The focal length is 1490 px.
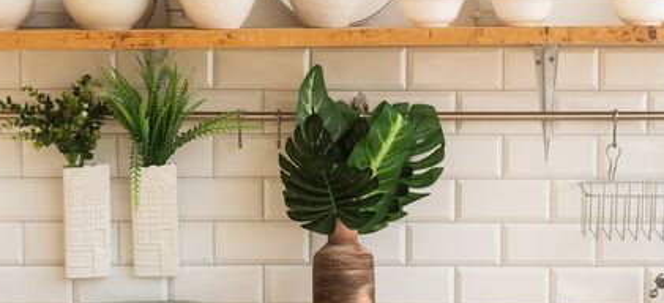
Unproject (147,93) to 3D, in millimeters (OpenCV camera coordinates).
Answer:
(-370, -115, 2998)

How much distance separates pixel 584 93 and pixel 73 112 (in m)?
1.03

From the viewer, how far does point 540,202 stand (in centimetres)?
305

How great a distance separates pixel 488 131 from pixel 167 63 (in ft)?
2.18

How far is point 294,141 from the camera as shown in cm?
289

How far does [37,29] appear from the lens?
9.66 feet

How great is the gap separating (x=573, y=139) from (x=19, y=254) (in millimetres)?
1153

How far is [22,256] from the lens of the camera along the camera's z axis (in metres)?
3.06

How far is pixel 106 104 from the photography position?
9.76 feet

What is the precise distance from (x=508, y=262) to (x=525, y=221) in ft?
0.30

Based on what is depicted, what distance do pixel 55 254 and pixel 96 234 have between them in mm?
111

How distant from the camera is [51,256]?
3.05 meters

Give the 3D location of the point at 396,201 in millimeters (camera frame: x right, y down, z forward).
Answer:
(126, 97, 2917)

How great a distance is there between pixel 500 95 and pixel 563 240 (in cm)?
33

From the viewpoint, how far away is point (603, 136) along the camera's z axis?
3048 millimetres

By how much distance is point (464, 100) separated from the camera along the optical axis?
3.04 meters

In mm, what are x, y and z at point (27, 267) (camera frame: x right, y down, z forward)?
(-619, 236, 3060)

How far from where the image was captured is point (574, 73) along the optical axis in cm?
303
